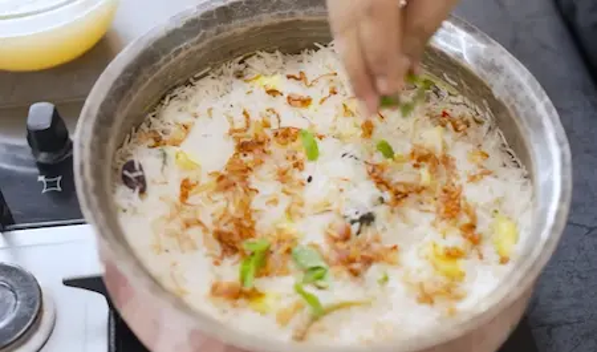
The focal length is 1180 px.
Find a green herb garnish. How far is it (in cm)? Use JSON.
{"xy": [252, 261], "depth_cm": 71.0}
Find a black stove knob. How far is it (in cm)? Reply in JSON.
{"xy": [48, 134], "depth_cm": 80.6}
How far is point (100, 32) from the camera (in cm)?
93.0
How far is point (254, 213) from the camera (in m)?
0.744
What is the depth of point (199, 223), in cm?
73.1
